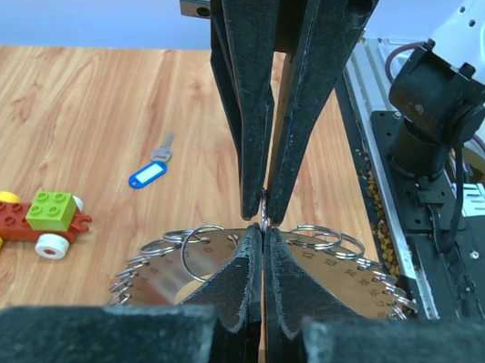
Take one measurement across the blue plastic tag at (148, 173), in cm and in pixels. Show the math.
Actual size ≈ 4.6 cm
Edge pixels: (130, 185), (164, 164)
Size in the image = √((164 − 130)² + (185 − 164)²) = 40 px
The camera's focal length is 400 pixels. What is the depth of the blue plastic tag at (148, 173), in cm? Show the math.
Depth = focal length × actual size ÷ size in the image = 400 × 4.6 ÷ 40 = 46.0 cm
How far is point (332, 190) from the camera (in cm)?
46.0
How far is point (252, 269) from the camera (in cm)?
10.1
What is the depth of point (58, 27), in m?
0.67
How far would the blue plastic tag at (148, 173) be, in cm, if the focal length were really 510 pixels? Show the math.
Depth = focal length × actual size ÷ size in the image = 510 × 4.6 ÷ 40 = 58.6 cm
